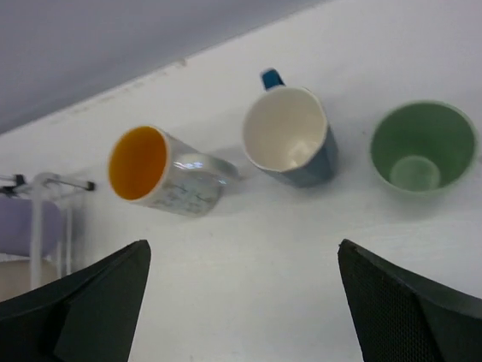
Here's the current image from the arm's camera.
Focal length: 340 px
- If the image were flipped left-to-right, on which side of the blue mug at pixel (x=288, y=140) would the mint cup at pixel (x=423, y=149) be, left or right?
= left
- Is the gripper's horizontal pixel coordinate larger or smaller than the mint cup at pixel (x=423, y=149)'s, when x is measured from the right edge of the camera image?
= larger
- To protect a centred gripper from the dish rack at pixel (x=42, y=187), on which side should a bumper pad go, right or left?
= left
